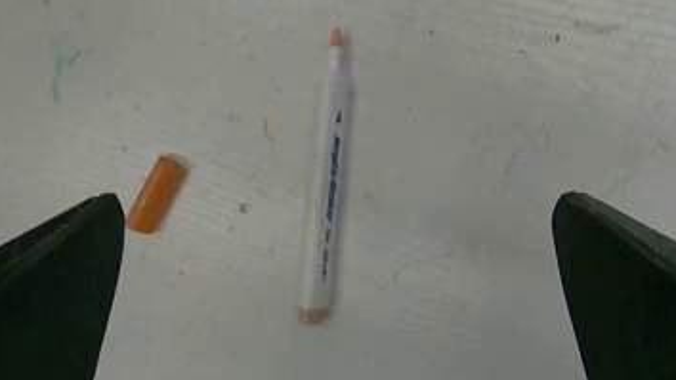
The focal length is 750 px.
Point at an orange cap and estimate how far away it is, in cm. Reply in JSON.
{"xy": [165, 180], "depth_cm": 29.9}
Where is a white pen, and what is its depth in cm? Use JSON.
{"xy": [321, 230], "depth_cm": 29.0}
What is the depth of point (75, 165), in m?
0.316
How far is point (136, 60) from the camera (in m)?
0.311
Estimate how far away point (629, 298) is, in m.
0.111
